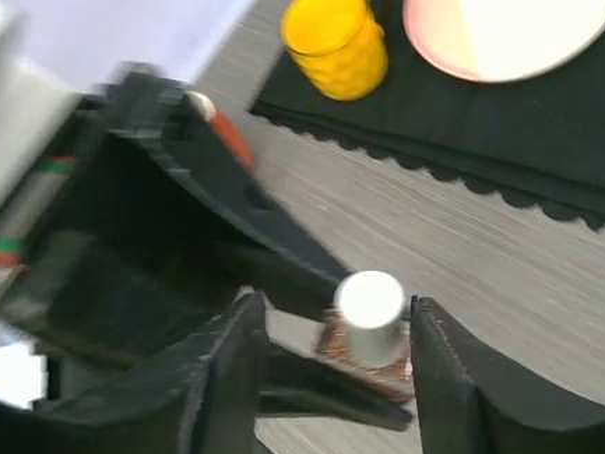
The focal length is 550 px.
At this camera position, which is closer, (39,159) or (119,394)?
(119,394)

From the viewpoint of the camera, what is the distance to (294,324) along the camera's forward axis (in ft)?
1.741

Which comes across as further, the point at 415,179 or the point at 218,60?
the point at 218,60

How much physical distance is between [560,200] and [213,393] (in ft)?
1.445

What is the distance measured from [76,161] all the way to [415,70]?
1.583ft

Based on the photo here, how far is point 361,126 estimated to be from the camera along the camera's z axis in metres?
0.568

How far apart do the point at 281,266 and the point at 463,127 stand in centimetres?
39.8

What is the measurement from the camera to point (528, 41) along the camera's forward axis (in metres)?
0.517

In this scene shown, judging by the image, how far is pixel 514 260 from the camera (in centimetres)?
46.0

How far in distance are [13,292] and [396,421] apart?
0.382 ft

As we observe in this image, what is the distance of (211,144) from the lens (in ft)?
0.509

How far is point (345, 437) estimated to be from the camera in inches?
18.46

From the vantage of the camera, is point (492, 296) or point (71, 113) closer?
point (71, 113)

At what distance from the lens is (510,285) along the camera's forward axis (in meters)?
0.454

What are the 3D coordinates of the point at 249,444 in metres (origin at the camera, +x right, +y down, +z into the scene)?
(-0.012, 0.048, 0.121)

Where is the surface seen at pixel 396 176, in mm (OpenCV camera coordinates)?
(93, -50, 541)

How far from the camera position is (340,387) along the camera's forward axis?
16.7 centimetres
